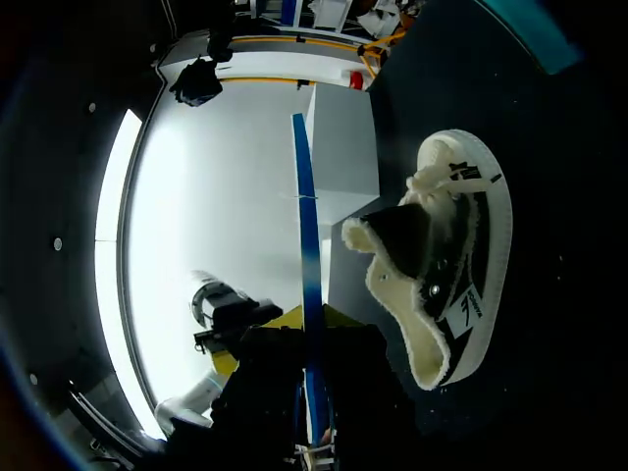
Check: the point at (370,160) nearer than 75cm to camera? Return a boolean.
True

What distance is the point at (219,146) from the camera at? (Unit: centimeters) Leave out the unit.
159.0

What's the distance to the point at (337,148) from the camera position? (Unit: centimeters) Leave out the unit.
39.3

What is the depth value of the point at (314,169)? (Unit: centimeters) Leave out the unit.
38.0

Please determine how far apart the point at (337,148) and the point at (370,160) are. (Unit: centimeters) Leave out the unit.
7.4

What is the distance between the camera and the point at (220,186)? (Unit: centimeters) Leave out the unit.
158.2

